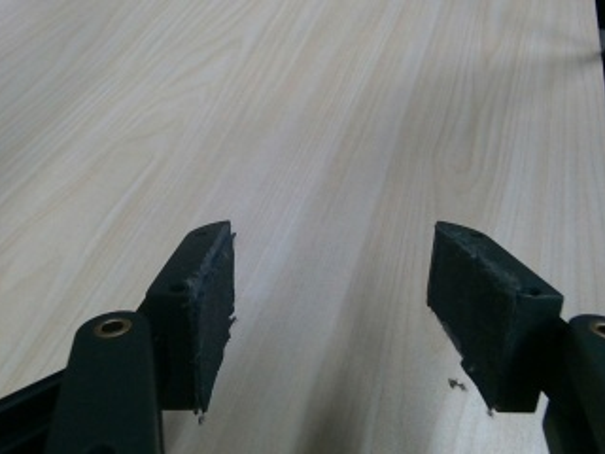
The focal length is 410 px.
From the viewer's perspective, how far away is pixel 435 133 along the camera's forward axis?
22.3cm

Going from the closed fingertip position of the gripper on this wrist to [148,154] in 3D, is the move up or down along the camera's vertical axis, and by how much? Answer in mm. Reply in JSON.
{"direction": "up", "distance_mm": 47}

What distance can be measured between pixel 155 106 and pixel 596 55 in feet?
0.92

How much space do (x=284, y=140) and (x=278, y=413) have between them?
140 mm

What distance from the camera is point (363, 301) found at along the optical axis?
165 millimetres

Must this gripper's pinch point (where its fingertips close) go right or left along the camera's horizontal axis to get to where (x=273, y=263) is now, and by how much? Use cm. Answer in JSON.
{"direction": "left", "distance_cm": 2.1}

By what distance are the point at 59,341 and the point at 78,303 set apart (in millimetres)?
17

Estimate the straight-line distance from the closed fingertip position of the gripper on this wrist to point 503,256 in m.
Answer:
0.04

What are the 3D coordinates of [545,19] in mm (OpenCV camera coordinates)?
(171, -146, 289)

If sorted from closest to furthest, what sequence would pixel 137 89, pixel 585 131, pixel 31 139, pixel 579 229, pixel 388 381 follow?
pixel 388 381
pixel 579 229
pixel 585 131
pixel 31 139
pixel 137 89

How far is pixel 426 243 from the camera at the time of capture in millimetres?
180

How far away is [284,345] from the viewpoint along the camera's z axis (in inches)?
6.12

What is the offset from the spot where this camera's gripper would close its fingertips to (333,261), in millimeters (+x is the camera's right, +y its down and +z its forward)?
(5, 9, 64)

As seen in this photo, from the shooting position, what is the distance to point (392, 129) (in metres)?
0.23

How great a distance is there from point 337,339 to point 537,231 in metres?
0.10

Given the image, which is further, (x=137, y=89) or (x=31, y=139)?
(x=137, y=89)

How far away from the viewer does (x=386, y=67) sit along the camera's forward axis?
26.3cm

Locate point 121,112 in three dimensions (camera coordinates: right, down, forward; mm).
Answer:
(-111, -71, 249)

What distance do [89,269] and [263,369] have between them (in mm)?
93

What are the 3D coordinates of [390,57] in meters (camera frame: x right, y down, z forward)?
(0.058, -0.112, 0.270)

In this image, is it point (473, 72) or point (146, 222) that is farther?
point (473, 72)

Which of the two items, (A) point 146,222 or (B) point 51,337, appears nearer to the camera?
(B) point 51,337

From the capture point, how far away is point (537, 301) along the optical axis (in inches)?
2.77

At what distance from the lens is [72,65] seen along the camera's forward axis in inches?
11.28

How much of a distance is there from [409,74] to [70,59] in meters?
0.24

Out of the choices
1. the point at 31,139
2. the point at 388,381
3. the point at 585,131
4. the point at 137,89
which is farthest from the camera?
the point at 137,89

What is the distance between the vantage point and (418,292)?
16.6 cm
